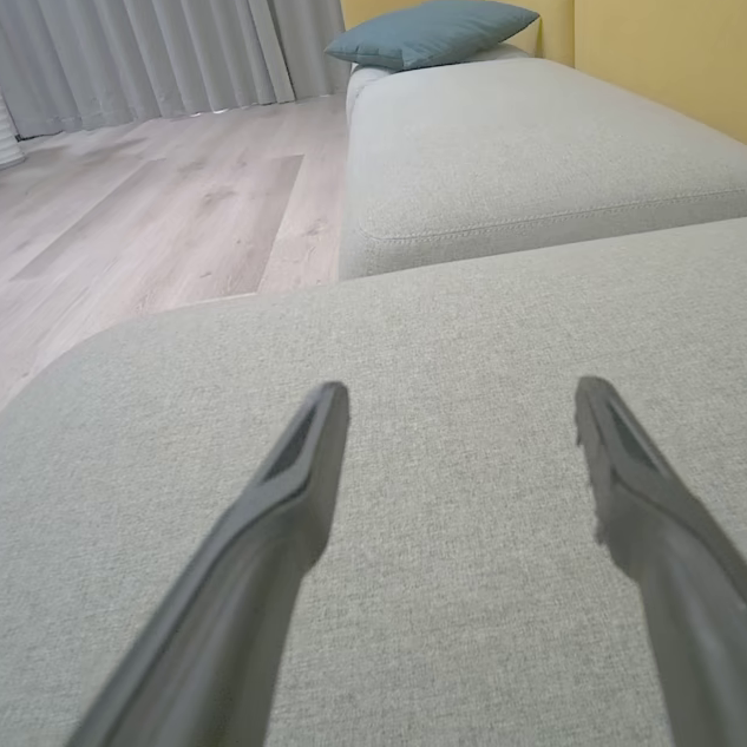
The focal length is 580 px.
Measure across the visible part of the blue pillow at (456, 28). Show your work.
Real size ≈ 65.8 cm
Endpoints: (326, 51), (537, 15)
Size in the image = √((537 - 326)² + (51 - 15)²) = 214 px
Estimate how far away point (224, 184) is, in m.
2.098
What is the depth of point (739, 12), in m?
0.809
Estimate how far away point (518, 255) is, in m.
0.488
